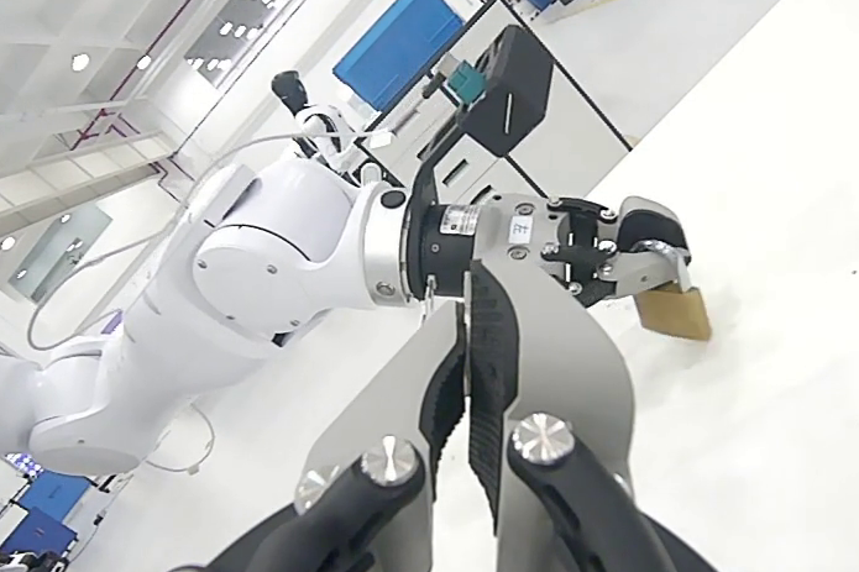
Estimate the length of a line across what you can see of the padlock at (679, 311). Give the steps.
Real size ~ 4.2 cm
Opposite edges: (635, 304), (707, 317)
Apparent size = sqrt((707 - 635)**2 + (317 - 304)**2) = 73 px
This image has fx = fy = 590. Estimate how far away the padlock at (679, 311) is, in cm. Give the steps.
Distance = focal length * real size / apparent size = 590 * 4.2 / 73 = 33.9 cm
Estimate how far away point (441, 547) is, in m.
0.430
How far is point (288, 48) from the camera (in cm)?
592.8
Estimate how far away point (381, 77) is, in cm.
228.3
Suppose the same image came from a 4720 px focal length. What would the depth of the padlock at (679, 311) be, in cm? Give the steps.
Distance = focal length * real size / apparent size = 4720 * 4.2 / 73 = 271.6 cm
